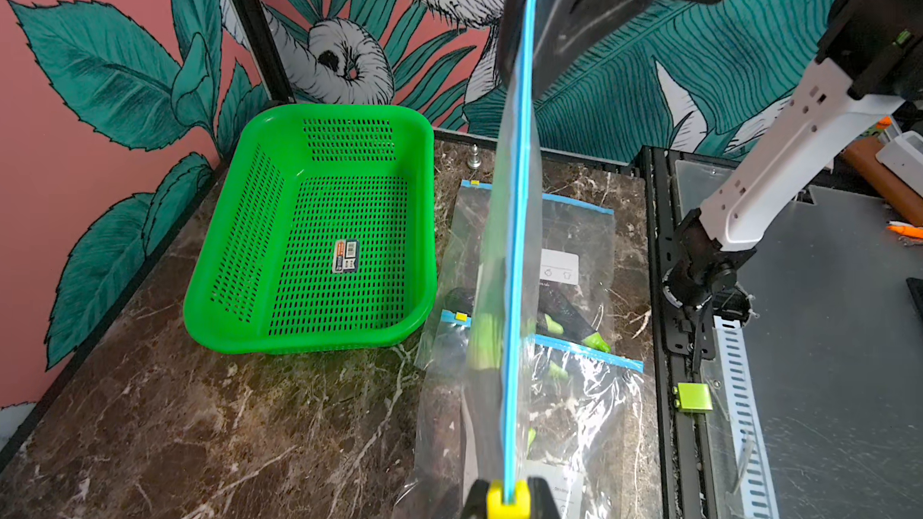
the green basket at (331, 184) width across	26.2 centimeters
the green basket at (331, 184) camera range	65.7 centimeters
